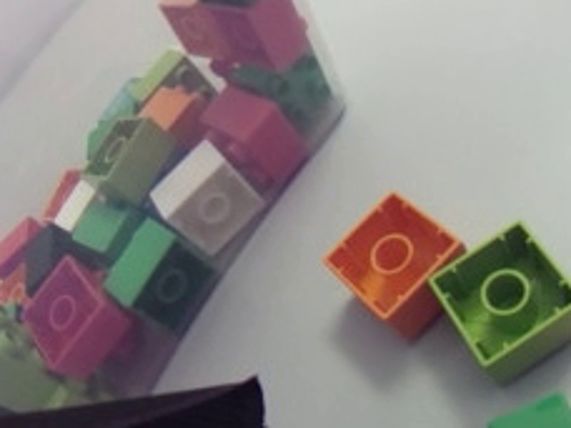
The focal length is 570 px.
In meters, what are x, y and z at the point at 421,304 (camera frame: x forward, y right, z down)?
(0.158, 0.039, 0.026)

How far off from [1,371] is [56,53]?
0.096 meters

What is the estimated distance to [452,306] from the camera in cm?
14.7

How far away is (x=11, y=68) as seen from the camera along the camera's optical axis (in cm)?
13.4

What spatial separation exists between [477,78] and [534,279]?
0.329 feet

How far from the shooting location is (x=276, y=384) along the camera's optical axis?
7.38 inches

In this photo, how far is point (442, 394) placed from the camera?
0.511ft

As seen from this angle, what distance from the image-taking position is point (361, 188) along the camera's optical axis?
213 mm

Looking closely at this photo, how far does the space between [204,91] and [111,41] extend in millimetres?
41

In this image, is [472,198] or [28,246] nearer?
[28,246]

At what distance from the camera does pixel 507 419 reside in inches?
4.46

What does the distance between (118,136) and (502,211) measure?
125mm

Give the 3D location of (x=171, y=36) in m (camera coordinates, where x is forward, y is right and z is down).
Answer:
(0.168, -0.037, -0.054)

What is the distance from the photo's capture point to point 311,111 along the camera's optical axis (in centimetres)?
22.5

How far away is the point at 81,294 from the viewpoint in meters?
0.177

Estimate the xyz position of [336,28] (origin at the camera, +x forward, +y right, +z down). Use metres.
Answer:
(0.281, 0.023, -0.095)

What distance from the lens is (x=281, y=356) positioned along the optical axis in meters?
0.192

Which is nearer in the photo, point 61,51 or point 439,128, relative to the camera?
point 61,51

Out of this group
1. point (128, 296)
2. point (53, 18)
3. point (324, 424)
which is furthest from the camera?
point (128, 296)

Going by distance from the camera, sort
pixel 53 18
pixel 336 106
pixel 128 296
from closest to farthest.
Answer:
pixel 53 18
pixel 128 296
pixel 336 106

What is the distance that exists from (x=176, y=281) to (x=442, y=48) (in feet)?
0.482

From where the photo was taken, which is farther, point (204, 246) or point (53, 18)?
point (204, 246)

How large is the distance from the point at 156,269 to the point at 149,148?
0.143 ft
